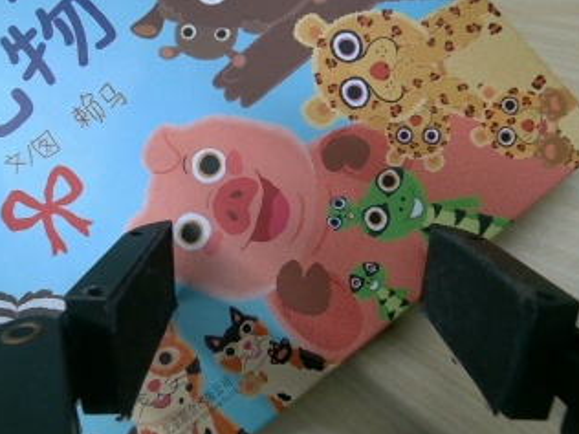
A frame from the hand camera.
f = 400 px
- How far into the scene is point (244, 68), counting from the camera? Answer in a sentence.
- The depth at point (244, 68) is 10.2 centimeters.
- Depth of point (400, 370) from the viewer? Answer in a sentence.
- The camera is separated from point (400, 370) by 11.5 centimeters.
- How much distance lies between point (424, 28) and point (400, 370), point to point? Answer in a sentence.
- The distance of point (424, 28) from point (400, 370) is about 9.1 centimeters.
